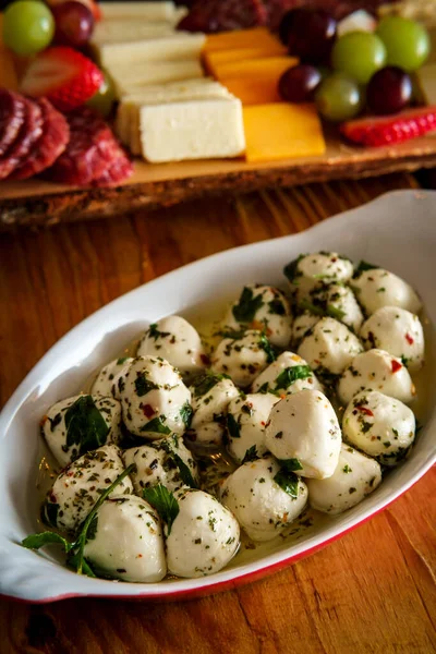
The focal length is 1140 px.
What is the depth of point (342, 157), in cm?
51.1
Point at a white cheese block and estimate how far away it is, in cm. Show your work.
Position in the image: (192, 130)
Edges: (141, 134), (243, 125)
Apparent span = √((243 - 141)² + (134 - 125)²) = 102 px
Actual span ≈ 4.5 cm
Depth = focal length · actual span / apparent span = 1140 · 4.5 / 102 = 50.3 cm
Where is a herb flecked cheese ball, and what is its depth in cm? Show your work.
Position in the image: (128, 541)
Edges: (110, 496), (144, 582)
Apparent span = √((144 - 110)² + (582 - 496)²) = 92 px
Actual span ≈ 2.7 cm
Depth = focal length · actual span / apparent span = 1140 · 2.7 / 92 = 33.5 cm
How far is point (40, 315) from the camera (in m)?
0.468
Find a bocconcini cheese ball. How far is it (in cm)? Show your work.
Position in the image: (84, 486)
Edges: (47, 521), (120, 452)
Apparent span = √((120 - 47)² + (521 - 452)²) = 100 px
Actual span ≈ 3.1 cm
Depth = focal length · actual span / apparent span = 1140 · 3.1 / 100 = 35.3 cm
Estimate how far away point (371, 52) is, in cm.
52.8
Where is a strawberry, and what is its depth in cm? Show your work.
Position in the image: (62, 77)
Edges: (24, 75), (103, 80)
Apparent span = √((103 - 24)² + (80 - 75)²) = 79 px
Actual span ≈ 3.5 cm
Depth = focal length · actual span / apparent span = 1140 · 3.5 / 79 = 50.5 cm
